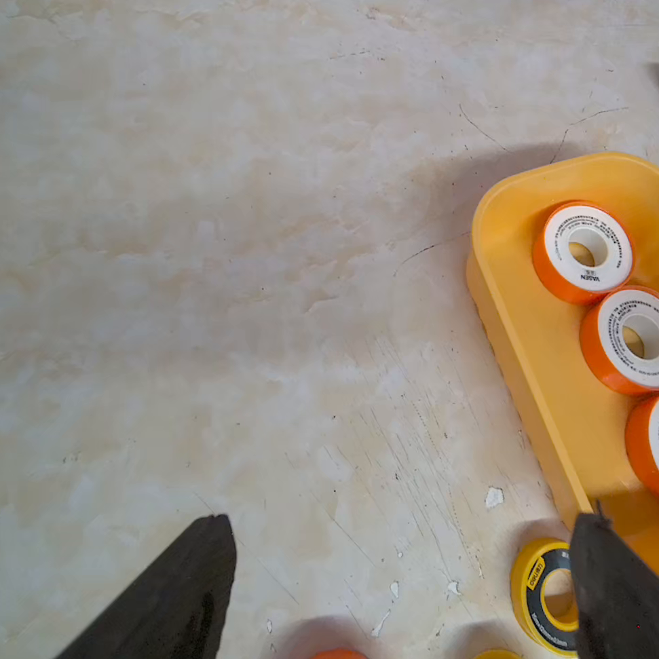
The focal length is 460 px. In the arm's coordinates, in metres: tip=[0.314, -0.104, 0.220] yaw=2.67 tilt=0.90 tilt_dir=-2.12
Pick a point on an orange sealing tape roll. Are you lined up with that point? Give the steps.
Orange sealing tape roll: pixel (632, 331)
Going straight down, the gripper lands at: (359, 519)
Gap right in the picture ≈ 0.200 m
Gap up in the picture ≈ 0.118 m
Picture right, in the arm's axes = (cos(yaw), sin(yaw)) = (cos(2.67), sin(2.67)) = (-0.891, 0.454)
Picture up, in the arm's axes = (-sin(yaw), cos(yaw)) = (-0.454, -0.891)
Move = gap right × picture right + gap up × picture up = 0.200 × (-0.891, 0.454) + 0.118 × (-0.454, -0.891) = (-0.232, -0.014) m
New position = tip + move = (0.314, -0.104) + (-0.232, -0.014) = (0.082, -0.118) m
Length of the move = √((-0.232)² + (-0.014)²) = 0.232 m
Lined up (within 0.02 m)? 0.232 ≥ 0.02, so no
